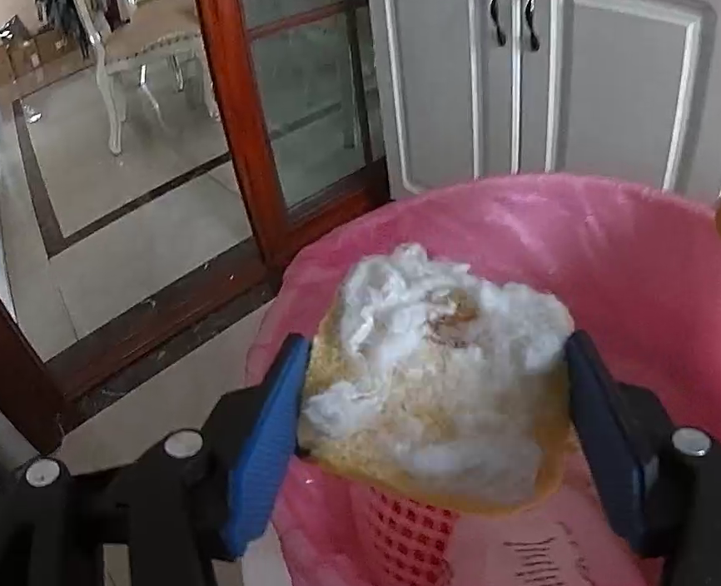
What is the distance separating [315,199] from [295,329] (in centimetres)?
116.6

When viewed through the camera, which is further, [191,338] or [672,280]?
[191,338]

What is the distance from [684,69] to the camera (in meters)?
0.54

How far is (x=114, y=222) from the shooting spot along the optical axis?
64.55 inches

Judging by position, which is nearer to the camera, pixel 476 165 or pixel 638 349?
pixel 638 349

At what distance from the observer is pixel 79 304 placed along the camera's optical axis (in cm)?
133.7

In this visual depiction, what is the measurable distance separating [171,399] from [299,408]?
104.9 centimetres

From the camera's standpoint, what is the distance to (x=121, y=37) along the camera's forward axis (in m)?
1.93

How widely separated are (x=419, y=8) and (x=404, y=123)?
0.924 ft

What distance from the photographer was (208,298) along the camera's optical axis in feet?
4.22

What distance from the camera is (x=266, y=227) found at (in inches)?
48.93

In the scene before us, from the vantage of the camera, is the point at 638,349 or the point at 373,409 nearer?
the point at 373,409

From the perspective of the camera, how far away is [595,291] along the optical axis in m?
0.27

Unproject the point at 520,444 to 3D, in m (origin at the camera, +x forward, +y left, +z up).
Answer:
(0.106, -0.034, -0.034)

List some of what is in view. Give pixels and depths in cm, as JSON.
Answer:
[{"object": "pink-lined trash bin", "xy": [683, 302], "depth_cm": 22.9}]

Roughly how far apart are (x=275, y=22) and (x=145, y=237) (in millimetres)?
828

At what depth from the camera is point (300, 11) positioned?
1.06 metres

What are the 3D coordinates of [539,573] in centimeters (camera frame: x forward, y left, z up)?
(18.4, -6.9, -12.2)
